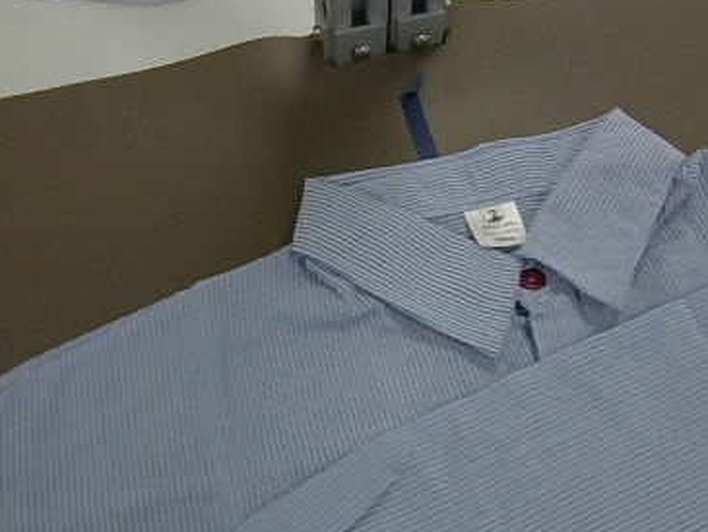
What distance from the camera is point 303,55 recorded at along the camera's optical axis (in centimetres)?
48.8

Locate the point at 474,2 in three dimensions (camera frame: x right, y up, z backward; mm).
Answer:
(67, 147, -509)

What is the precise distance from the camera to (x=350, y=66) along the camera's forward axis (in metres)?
0.484

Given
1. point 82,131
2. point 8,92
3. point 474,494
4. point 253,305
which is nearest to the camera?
point 474,494

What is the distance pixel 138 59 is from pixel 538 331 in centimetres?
38.6

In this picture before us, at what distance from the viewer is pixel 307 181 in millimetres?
439

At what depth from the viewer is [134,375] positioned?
0.387m

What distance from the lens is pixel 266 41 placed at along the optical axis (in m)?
0.493

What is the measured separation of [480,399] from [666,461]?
0.262ft

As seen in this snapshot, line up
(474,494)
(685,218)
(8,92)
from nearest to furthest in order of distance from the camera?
(474,494) < (685,218) < (8,92)

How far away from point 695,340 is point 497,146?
13.6 cm

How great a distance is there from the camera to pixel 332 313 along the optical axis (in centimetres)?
40.0

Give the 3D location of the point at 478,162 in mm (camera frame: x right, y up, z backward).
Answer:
(62, 51, -448)

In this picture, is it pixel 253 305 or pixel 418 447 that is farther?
pixel 253 305

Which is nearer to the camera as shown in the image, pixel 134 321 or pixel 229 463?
pixel 229 463

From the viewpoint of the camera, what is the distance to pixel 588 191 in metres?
0.426

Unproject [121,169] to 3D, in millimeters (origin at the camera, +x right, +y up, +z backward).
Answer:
(-115, 47, -452)

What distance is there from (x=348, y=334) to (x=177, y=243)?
0.095m

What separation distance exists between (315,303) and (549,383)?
0.359 ft

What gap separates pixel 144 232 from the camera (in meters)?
0.430

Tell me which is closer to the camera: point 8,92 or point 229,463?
point 229,463

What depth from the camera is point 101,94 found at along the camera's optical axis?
1.575ft

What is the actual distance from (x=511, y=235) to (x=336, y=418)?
0.125 metres
